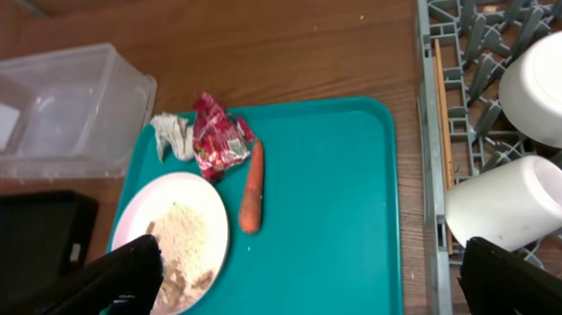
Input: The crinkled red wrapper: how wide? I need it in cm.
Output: roughly 7.7 cm
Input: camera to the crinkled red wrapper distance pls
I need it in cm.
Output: roughly 46.9 cm
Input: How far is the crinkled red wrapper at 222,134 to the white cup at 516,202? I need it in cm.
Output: roughly 37.1 cm
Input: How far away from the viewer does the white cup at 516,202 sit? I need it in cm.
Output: roughly 24.6 cm
